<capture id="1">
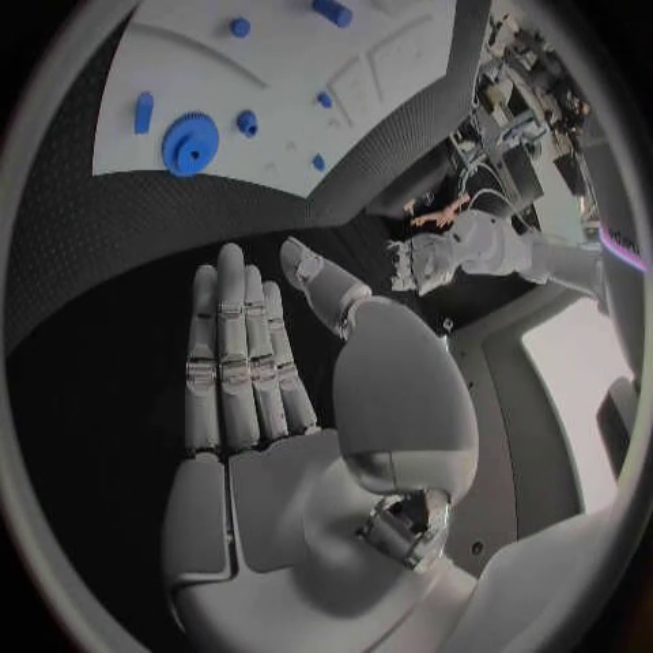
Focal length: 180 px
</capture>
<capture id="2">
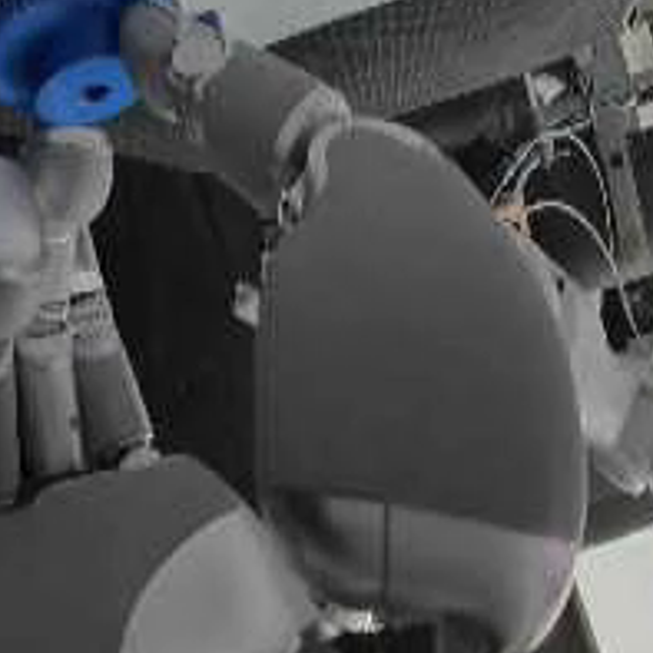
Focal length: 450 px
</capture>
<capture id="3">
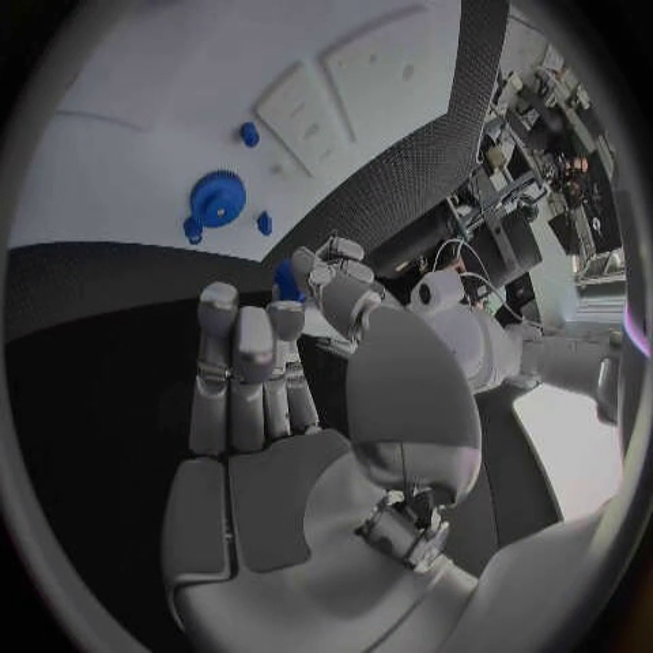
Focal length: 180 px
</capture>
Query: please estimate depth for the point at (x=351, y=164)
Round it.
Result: Approx. 22 centimetres.
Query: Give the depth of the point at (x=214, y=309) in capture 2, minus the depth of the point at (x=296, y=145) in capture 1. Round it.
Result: 121 centimetres.
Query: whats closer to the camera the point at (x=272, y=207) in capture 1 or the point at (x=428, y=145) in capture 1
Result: The point at (x=272, y=207) in capture 1.
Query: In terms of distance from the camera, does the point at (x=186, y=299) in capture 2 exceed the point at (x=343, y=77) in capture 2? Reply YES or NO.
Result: YES.
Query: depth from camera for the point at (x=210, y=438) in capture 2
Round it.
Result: Approx. 135 centimetres.
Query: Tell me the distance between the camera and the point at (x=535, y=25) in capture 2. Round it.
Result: Approx. 43 centimetres.
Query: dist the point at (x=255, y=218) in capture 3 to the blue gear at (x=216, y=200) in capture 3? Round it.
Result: Approx. 8 centimetres.
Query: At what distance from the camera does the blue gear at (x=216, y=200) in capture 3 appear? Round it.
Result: Approx. 15 centimetres.
